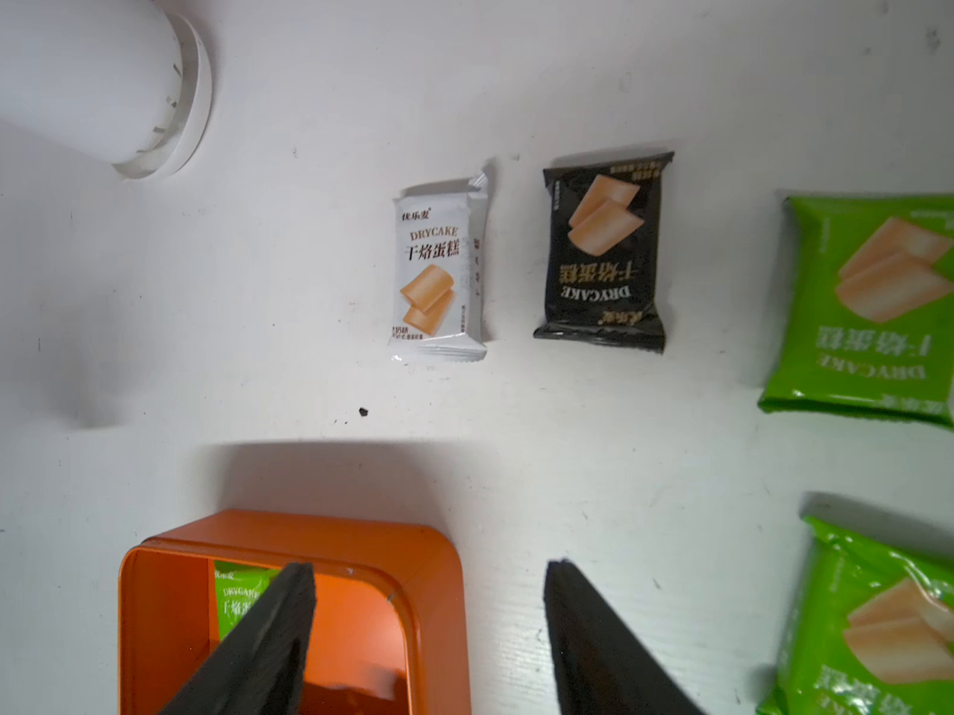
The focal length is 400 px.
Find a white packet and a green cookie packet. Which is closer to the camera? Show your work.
White packet: at (437, 303), depth ≈ 20.3 cm
Green cookie packet: at (887, 253), depth ≈ 13.8 cm
Depths: 13.8 < 20.3
Closer: green cookie packet
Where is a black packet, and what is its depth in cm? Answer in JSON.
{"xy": [600, 288], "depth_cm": 17.4}
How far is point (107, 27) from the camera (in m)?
0.233
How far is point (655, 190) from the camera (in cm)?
16.8
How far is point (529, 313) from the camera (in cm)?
19.9
